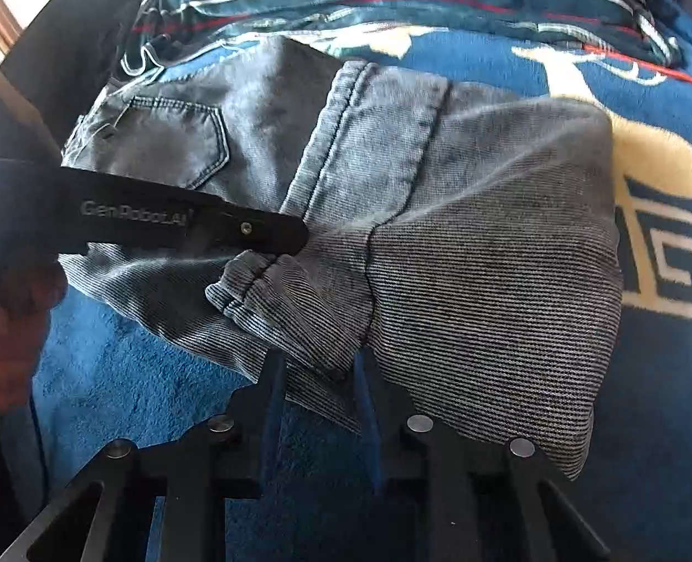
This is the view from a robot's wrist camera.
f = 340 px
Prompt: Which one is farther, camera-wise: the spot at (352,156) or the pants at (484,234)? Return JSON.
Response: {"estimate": "spot at (352,156)"}

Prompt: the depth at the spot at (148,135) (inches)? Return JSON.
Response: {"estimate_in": 8.0}

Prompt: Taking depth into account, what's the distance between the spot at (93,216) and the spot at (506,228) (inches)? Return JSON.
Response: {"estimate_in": 4.7}

